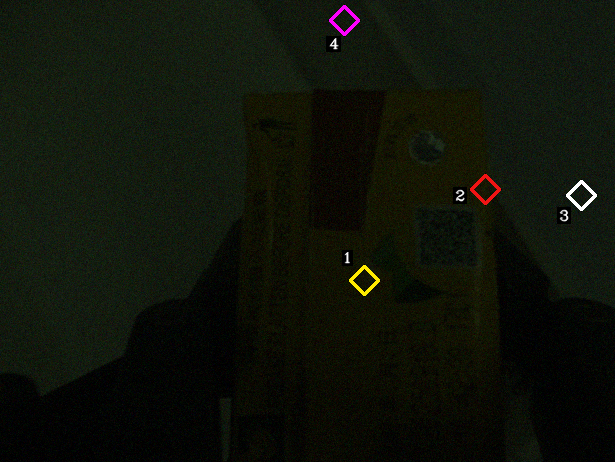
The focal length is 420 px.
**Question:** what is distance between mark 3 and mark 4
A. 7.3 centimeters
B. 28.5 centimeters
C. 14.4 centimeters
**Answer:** C

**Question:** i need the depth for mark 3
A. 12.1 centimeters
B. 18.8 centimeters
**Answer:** B

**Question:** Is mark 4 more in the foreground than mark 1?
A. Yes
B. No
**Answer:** B

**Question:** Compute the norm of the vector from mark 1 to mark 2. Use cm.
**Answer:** 2.7 centimeters

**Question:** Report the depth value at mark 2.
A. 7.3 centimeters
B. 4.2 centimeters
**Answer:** A

